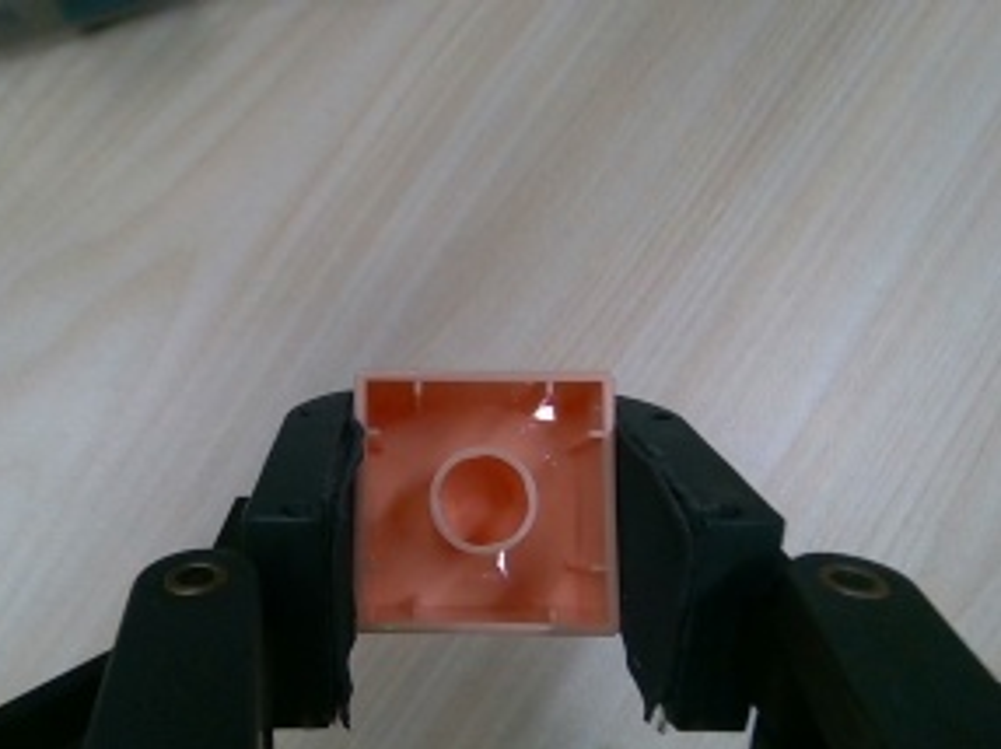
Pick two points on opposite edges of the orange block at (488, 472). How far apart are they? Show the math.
Real size ≈ 3.1 cm
Edges: (488, 376), (488, 628)
Size in pixels = 628 − 376 = 252 px
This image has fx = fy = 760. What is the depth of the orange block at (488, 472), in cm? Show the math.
Depth = focal length × real size / size in pixels = 760 × 3.1 / 252 = 9.3 cm
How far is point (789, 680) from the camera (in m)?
0.070
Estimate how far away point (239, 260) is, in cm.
17.3
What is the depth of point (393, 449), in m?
0.100
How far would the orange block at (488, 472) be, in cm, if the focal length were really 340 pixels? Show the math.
Depth = focal length × real size / size in pixels = 340 × 3.1 / 252 = 4.2 cm
